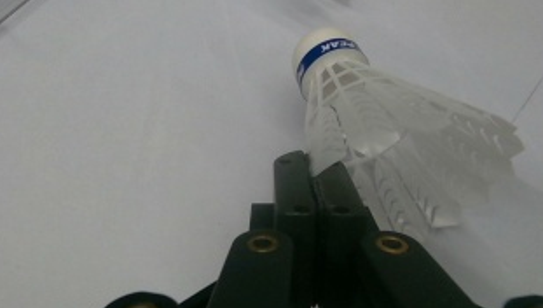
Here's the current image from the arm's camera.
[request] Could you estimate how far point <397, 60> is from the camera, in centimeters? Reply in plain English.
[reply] The z-distance from the camera to point <397, 60> is 16.3 cm.
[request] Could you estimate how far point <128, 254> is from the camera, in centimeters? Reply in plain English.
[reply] The z-distance from the camera to point <128, 254> is 14.3 cm.
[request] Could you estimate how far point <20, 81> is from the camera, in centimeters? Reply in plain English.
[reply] The z-distance from the camera to point <20, 81> is 19.6 cm.
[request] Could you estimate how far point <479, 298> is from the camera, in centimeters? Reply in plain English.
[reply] The z-distance from the camera to point <479, 298> is 11.7 cm.
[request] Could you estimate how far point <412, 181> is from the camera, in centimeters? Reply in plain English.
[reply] The z-distance from the camera to point <412, 181> is 12.1 cm.
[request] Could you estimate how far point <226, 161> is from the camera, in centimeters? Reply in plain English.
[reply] The z-distance from the camera to point <226, 161> is 15.5 cm.
